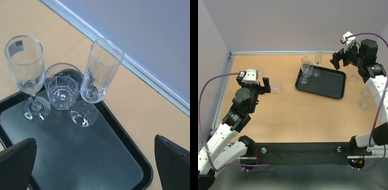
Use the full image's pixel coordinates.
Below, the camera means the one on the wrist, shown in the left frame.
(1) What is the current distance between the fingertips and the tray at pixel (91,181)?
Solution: about 32.7 centimetres
